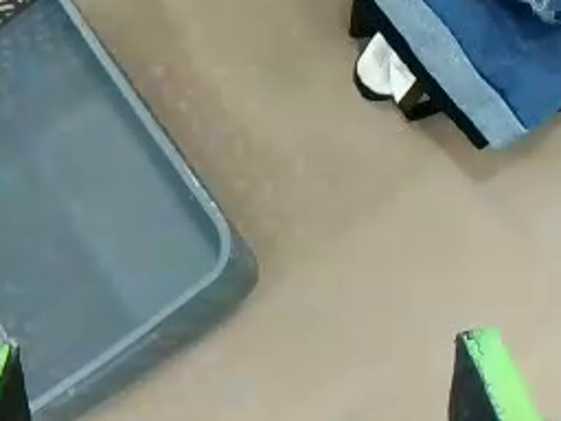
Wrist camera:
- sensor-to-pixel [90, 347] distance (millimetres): 513
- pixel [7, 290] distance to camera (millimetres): 533
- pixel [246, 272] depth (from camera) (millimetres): 471
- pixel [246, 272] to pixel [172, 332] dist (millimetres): 65
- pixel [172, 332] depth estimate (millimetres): 427
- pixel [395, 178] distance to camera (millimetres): 506
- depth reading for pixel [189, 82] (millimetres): 543
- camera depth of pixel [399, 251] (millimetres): 496
